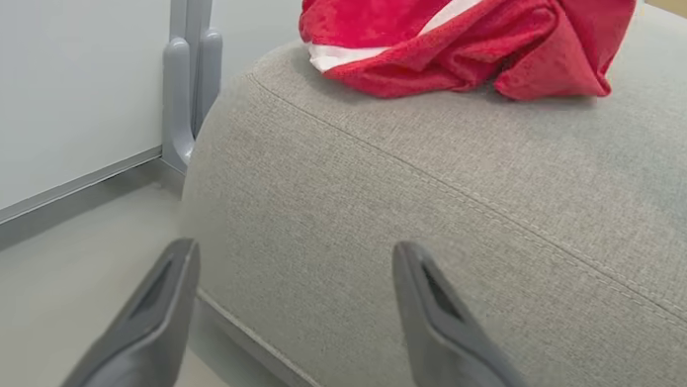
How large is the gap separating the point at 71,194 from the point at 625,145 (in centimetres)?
66.6

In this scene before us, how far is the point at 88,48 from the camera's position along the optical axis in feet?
1.733

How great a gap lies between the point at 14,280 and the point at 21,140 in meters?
0.169

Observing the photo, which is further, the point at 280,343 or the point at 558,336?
the point at 280,343

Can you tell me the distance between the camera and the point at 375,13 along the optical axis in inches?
14.91

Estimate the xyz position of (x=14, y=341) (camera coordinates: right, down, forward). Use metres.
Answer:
(-0.353, 0.159, 0.464)

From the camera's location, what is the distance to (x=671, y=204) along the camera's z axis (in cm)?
33.0

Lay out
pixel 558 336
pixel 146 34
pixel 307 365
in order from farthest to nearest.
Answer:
1. pixel 146 34
2. pixel 307 365
3. pixel 558 336

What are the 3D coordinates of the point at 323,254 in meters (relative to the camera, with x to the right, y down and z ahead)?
(-0.014, 0.045, 0.352)

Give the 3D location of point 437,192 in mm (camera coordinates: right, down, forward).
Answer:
(60, 0, 325)

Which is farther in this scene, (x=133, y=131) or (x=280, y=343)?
(x=133, y=131)

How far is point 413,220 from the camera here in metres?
0.325

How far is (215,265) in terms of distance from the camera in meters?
0.426

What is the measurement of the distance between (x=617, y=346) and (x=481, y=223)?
3.98 inches

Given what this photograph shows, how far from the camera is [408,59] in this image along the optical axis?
35.4 centimetres

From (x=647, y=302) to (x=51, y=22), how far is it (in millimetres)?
565

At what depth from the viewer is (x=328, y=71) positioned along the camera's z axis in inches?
14.19

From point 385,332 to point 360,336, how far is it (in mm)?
24

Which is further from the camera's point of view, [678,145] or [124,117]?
[124,117]

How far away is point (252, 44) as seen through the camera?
78.5cm

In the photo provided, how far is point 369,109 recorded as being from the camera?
1.181ft

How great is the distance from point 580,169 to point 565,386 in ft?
0.460

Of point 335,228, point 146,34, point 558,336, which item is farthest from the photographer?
point 146,34
